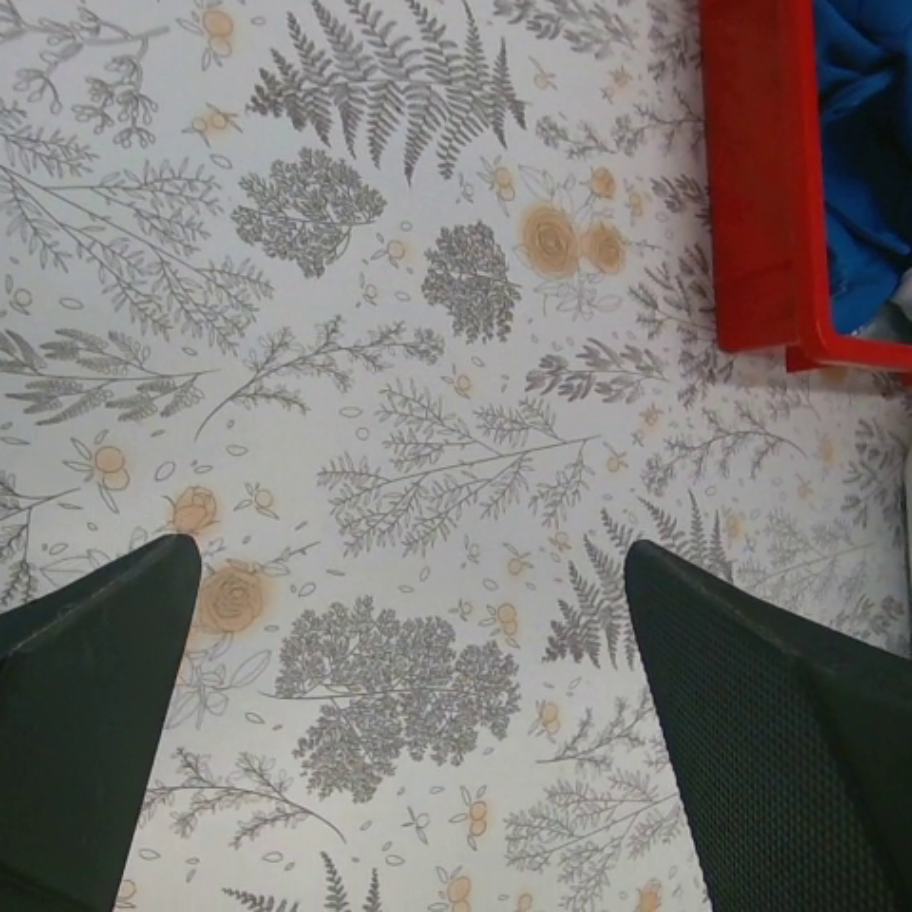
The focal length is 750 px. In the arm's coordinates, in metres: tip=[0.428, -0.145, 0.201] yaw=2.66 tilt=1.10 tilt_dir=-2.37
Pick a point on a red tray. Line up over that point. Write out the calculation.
Red tray: at (759, 42)
Spot straight below the gripper: (182, 554)
Gap right in the image ~ 0.297 m
Gap up in the image ~ 0.297 m
Image right, in the arm's axes = (cos(yaw), sin(yaw)) = (cos(2.66), sin(2.66)) = (-0.886, 0.463)
Image up, in the arm's axes = (-sin(yaw), cos(yaw)) = (-0.463, -0.886)
Move = gap right * image right + gap up * image up = 0.297 * (-0.886, 0.463) + 0.297 * (-0.463, -0.886) = (-0.401, -0.126) m
New position = tip + move = (0.428, -0.145) + (-0.401, -0.126) = (0.027, -0.271) m
Distance to move = sqrt((-0.401)**2 + (-0.126)**2) = 0.420 m
Lined up to begin with (within 0.02 m)? 0.420 >= 0.02, so no
